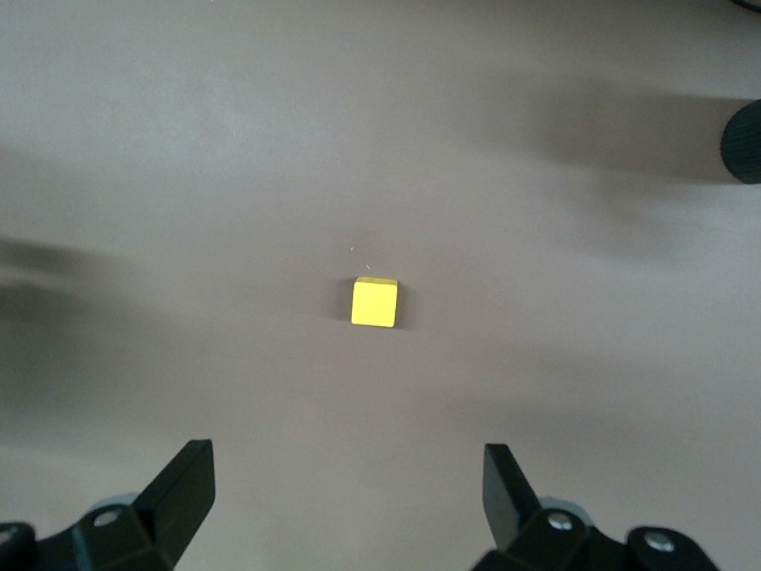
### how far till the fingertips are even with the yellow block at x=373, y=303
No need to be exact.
14 inches

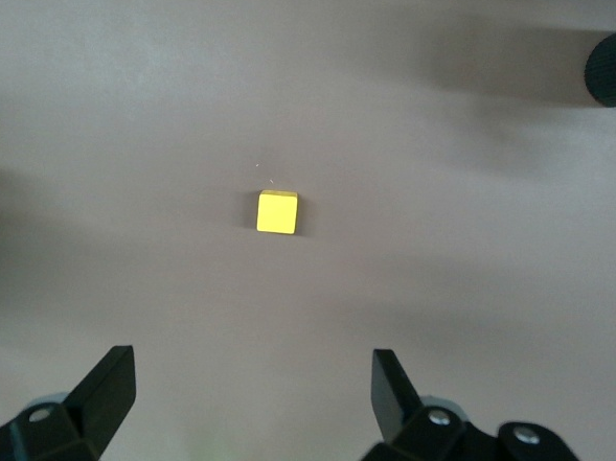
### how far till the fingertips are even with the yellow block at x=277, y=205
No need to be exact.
15 inches

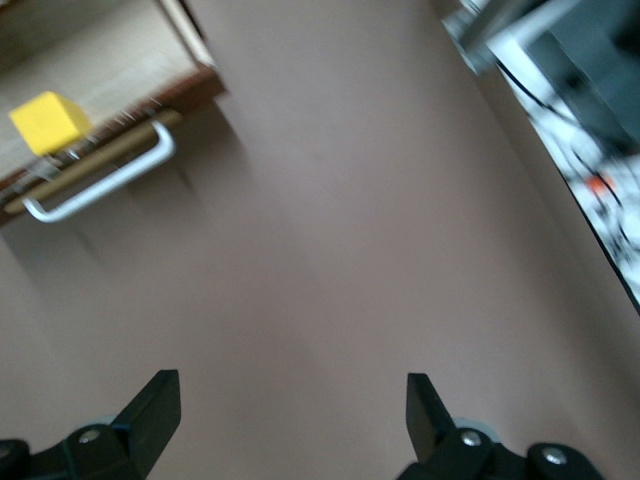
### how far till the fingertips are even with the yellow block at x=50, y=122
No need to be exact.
10 inches

